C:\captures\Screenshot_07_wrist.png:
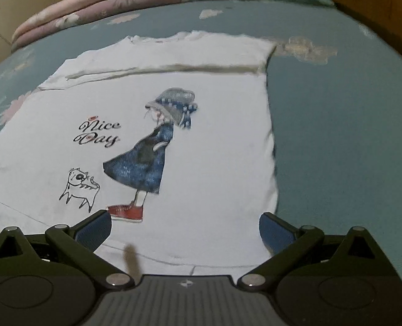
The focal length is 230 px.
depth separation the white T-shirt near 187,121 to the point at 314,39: 15.9 cm
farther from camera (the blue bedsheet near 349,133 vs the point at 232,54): the point at 232,54
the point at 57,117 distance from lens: 30.3 cm
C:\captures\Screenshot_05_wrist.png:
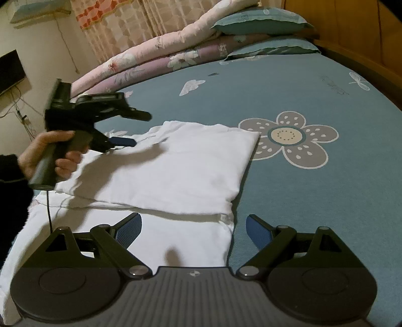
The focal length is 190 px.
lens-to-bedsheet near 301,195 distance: 17.0 cm
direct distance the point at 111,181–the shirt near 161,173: 8.9 cm
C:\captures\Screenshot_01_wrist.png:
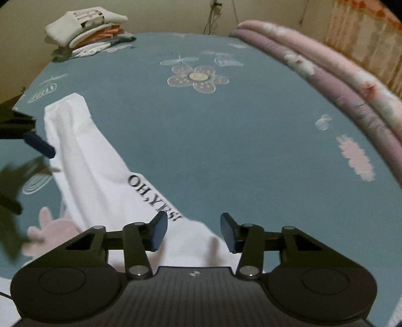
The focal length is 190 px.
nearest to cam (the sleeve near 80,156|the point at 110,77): the sleeve near 80,156
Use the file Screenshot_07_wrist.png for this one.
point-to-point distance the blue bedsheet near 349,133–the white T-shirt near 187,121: 17.9 cm
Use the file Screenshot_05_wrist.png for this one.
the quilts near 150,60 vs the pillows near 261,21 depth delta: 28.0 cm
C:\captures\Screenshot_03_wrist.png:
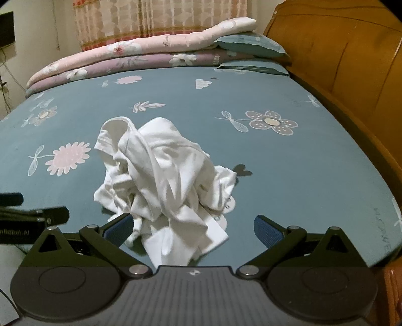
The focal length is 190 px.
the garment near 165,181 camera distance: 22.1 cm
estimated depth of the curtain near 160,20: 176.6 cm
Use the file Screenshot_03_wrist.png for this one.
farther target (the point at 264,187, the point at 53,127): the point at 53,127
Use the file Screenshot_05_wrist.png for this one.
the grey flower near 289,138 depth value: 23.8 cm
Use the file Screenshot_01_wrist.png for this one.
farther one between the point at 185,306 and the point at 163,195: the point at 163,195
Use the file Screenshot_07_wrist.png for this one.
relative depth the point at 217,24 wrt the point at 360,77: 22.5 cm
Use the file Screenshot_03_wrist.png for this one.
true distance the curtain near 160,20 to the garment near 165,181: 253.4 cm
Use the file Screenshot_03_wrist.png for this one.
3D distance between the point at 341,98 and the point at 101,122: 86.0 cm
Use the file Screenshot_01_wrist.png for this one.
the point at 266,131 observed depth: 33.1 cm
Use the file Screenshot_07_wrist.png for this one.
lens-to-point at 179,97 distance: 28.1 cm
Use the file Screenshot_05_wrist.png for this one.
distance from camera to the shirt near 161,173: 25.1 cm
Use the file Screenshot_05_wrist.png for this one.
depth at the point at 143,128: 39.8 cm
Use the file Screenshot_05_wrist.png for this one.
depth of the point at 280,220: 16.0 cm
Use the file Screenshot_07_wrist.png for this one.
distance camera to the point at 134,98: 29.9 cm
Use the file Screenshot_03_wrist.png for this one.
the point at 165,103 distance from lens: 60.9 cm
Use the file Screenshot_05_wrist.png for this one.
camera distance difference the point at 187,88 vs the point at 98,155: 15.6 cm
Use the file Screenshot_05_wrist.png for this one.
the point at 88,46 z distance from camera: 194.8 cm
